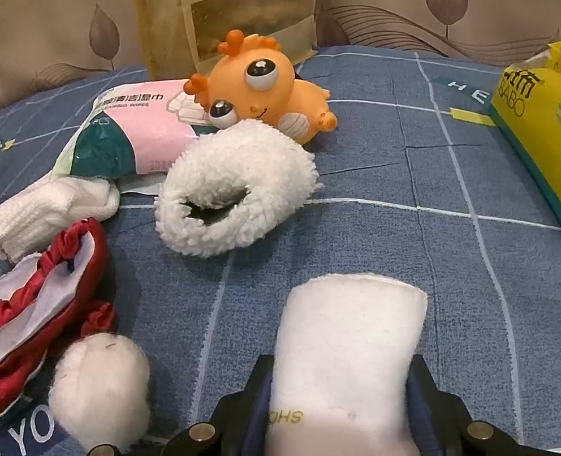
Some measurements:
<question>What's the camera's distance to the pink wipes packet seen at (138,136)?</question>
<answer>~7.3 inches.</answer>
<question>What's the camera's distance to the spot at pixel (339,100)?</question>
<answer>~10.4 inches.</answer>
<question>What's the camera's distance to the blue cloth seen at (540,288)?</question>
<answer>~5.1 inches.</answer>
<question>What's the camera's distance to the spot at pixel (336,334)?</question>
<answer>~3.9 inches.</answer>
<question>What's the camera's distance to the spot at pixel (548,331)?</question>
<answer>~4.5 inches.</answer>
